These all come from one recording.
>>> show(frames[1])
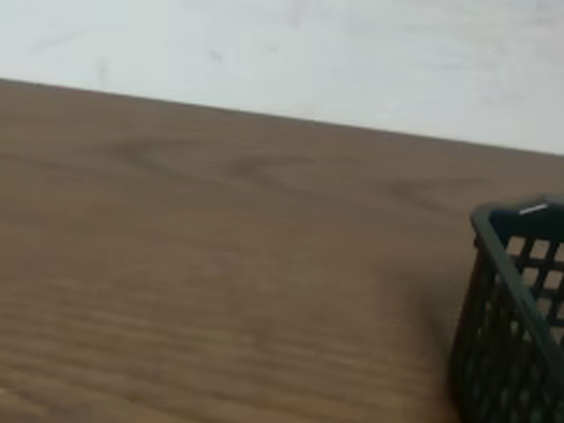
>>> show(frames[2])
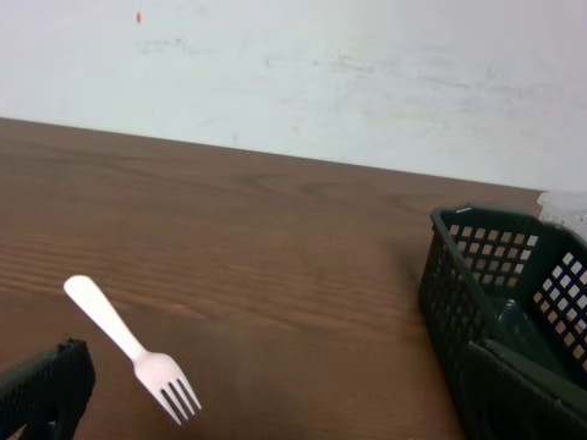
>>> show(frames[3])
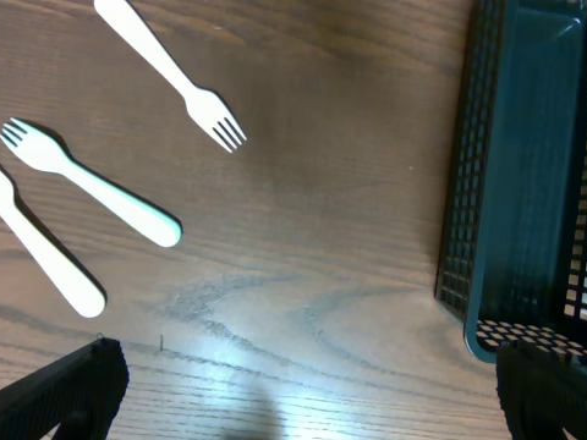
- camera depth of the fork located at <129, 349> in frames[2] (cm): 27.6
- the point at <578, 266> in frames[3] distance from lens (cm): 30.8
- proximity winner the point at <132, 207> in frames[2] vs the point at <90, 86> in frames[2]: point at <132, 207> in frames[2]
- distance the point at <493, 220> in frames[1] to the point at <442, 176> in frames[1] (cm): 24.3
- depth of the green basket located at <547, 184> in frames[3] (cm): 33.1
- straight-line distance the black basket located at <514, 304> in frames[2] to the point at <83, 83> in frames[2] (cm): 59.8
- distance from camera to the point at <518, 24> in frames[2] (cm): 50.9
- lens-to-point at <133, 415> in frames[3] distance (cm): 31.6
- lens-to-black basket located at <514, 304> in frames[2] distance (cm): 38.2
